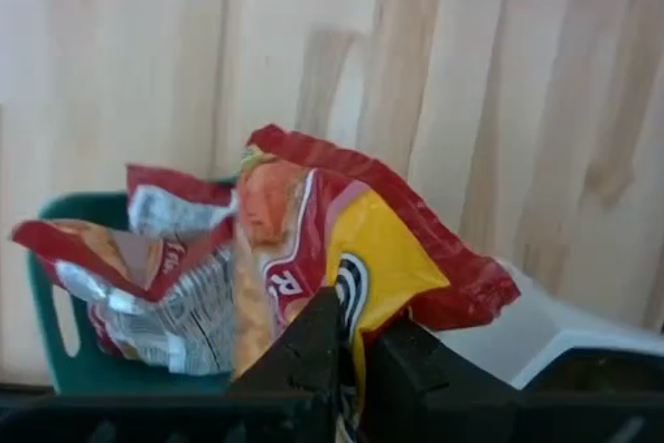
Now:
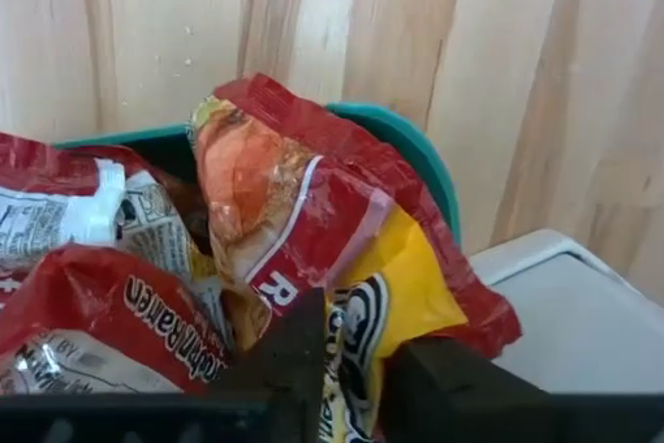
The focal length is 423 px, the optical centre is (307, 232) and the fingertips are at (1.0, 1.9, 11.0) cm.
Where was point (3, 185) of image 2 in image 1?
[185, 198]
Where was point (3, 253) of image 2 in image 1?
[181, 229]
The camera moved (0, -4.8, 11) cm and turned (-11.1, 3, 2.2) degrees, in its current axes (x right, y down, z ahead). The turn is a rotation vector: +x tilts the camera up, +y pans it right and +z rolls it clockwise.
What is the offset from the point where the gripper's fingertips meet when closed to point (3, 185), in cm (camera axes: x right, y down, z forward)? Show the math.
Match in image 1: (185, 198)
Lens distortion: small
Without the rotation = (185, 198) rotated by (11.1, -3, -2.2) degrees = (153, 117)
Shift in x = 153 − 3 = 150 px
Pixels from centre = 153 − 307 = -154 px
Depth = (focal length × move right − pixels from centre × move ahead) / shift = (423 × 0 − (-154) × 11) / 150 = (0 − (-1694)) / 150 = 1694 / 150 = 11.3 cm
Right of the camera = (x − centre x) × depth / focal length = (3 − 307) × 11.3 / 423 = -8.1 cm
Down from the camera = (y − centre y) × depth / focal length = (185 − 232) × 11.3 / 423 = -1.3 cm
Offset = (right, down, depth) − fingertips = (-8.1, -1.3, 11.3) − (1.0, 1.9, 11.0) = (-9.1, -3.2, 0.3) cm
Between the fingers? no
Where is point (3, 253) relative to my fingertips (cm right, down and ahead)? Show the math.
Match in image 1: (181, 229)
Lens distortion: small
Without the rotation = (181, 229) rotated by (11.1, -3, -2.2) degrees = (152, 151)
Shift in x = 152 − 3 = 149 px
Pixels from centre = 152 − 307 = -155 px
Depth = (focal length × move right − pixels from centre × move ahead) / shift = (423 × 0 − (-155) × 11) / 149 = (0 − (-1705)) / 149 = 1705 / 149 = 11.4 cm
Right of the camera = (x − centre x) × depth / focal length = (3 − 307) × 11.4 / 423 = -8.2 cm
Down from the camera = (y − centre y) × depth / focal length = (253 − 232) × 11.4 / 423 = 0.6 cm
Offset = (right, down, depth) − fingertips = (-8.2, 0.6, 11.4) − (1.0, 1.9, 11.0) = (-9.2, -1.3, 0.4) cm
Between the fingers? no
